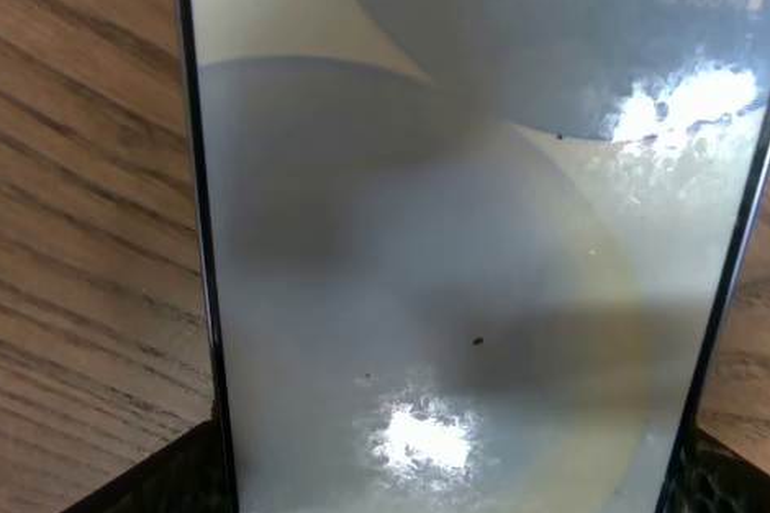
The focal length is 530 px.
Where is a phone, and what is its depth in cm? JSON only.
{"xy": [484, 133], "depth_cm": 6.8}
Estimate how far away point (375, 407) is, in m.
0.08
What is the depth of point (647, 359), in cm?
7.9
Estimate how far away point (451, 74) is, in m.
0.07
